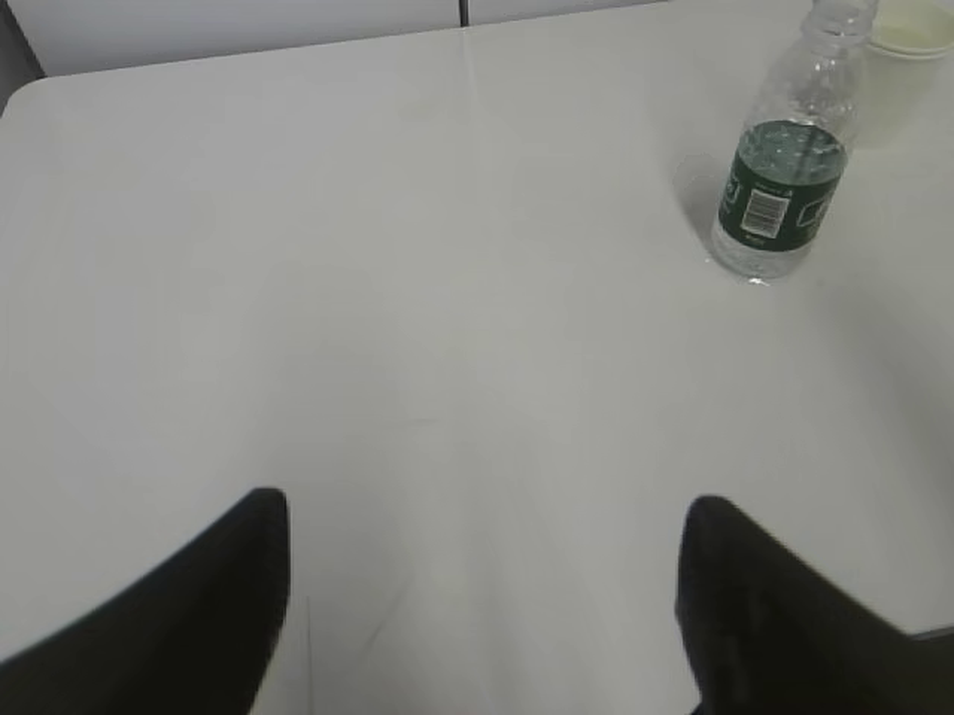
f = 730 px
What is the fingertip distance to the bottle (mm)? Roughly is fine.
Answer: ~361 millimetres
